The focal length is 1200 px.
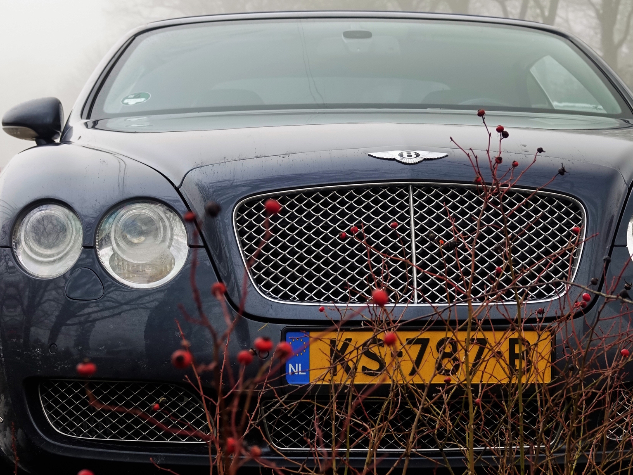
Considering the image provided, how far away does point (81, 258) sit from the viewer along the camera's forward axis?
9.47 ft

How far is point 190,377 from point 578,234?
3.20ft

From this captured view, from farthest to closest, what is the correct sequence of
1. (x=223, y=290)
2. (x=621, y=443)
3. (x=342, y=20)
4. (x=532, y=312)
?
(x=342, y=20)
(x=532, y=312)
(x=621, y=443)
(x=223, y=290)

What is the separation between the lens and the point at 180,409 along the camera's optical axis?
2.87 m

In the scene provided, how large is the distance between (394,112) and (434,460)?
157 cm

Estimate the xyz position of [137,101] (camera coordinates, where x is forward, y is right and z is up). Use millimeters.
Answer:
(4123, -604, 459)

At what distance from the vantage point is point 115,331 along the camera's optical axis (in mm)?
2835

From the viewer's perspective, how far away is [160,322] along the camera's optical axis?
2822 millimetres

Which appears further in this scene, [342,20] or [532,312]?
[342,20]

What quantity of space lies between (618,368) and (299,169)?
943 mm

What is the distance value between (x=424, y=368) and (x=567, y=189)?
604 mm

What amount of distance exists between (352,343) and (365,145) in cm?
58

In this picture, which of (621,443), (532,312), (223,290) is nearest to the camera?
(223,290)

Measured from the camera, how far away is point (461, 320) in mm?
2751

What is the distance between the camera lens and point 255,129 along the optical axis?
10.9 ft

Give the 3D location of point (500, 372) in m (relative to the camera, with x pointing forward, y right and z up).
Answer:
(2.69, 0.41, -0.30)

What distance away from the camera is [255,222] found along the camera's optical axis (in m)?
2.88

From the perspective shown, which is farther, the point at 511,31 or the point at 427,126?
the point at 511,31

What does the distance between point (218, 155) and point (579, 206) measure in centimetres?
91

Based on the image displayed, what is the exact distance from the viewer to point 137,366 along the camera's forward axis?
2.82 m

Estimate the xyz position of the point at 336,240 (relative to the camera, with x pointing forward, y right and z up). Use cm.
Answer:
(286, 5, -1)

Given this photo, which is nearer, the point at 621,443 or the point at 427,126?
the point at 621,443

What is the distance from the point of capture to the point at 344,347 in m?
2.44
